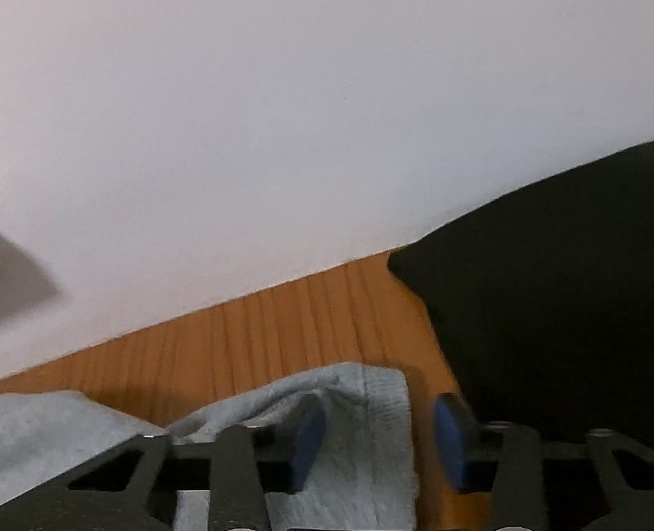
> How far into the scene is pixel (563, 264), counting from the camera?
Approximately 6.9 inches.
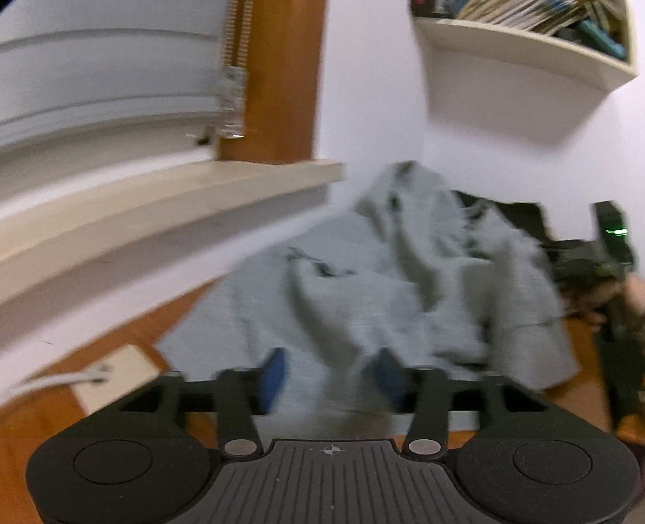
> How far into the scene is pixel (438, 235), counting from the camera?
Approximately 14.8 inches.
